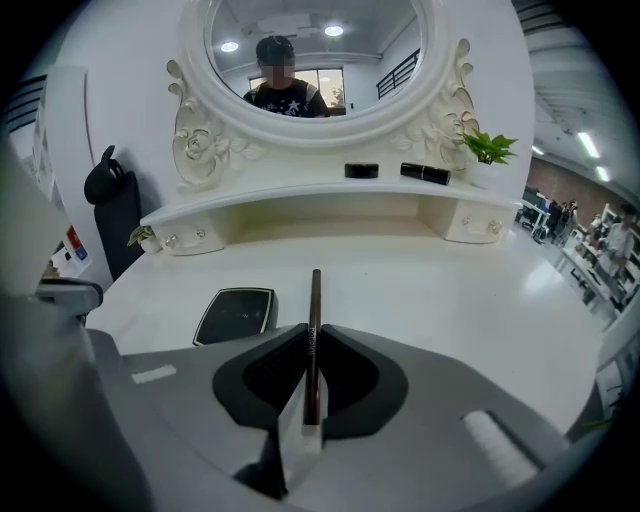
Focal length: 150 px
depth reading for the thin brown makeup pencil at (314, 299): 5.4 in
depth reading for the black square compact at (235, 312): 4.6 in
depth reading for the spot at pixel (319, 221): 11.6 in
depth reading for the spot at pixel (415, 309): 5.0 in
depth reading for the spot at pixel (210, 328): 4.1 in
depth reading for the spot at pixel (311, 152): 9.5 in
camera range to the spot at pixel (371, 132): 8.1 in
